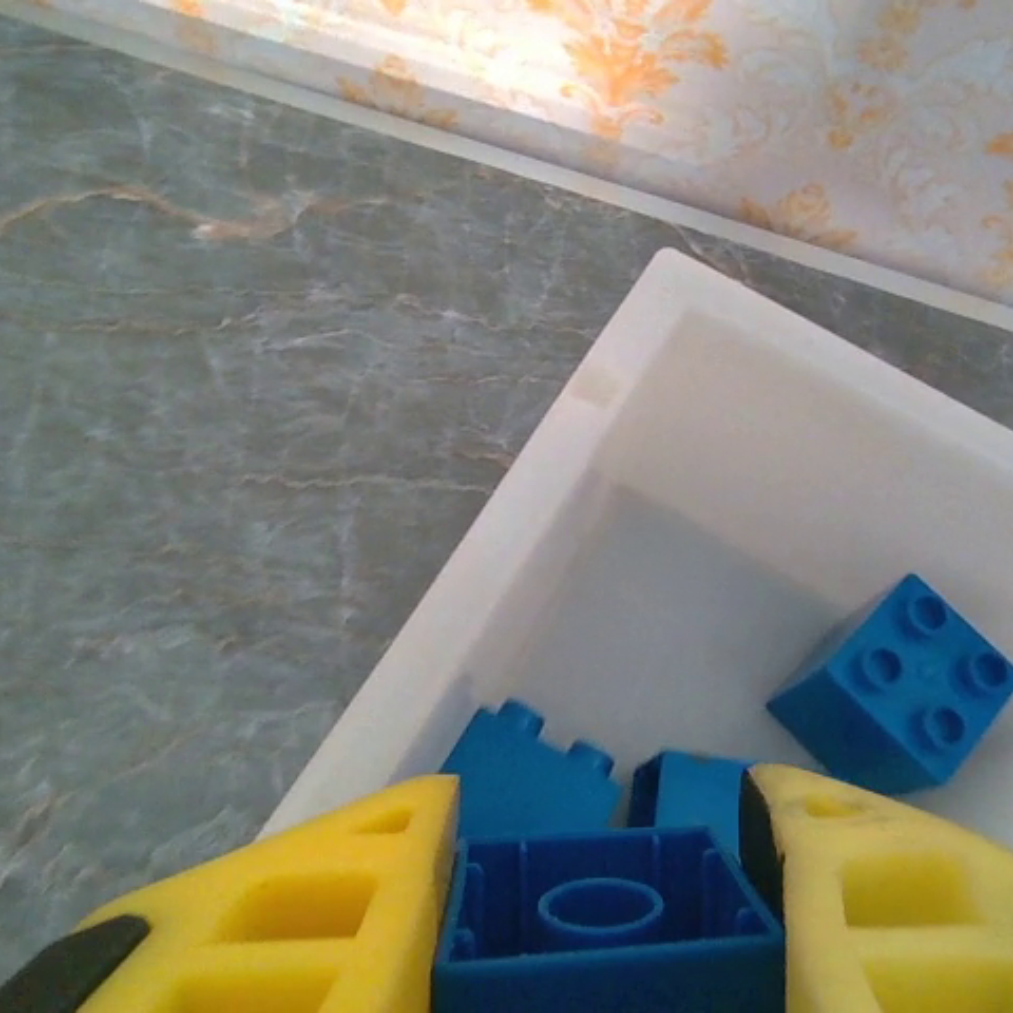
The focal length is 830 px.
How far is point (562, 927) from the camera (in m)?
0.073
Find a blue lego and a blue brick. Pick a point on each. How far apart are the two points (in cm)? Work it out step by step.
Blue lego: pixel (600, 940), depth ≈ 7.1 cm
Blue brick: pixel (520, 771), depth ≈ 15.3 cm
Offset across the image ≈ 1.9 cm
Depth offset = 15.3 - 7.1 = 8.2 cm
Distance = √(offset across the image² + depth offset²) = √(1.9² + 8.2²) = 8.4 cm
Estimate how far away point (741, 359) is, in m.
0.152
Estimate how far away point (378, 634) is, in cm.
19.5
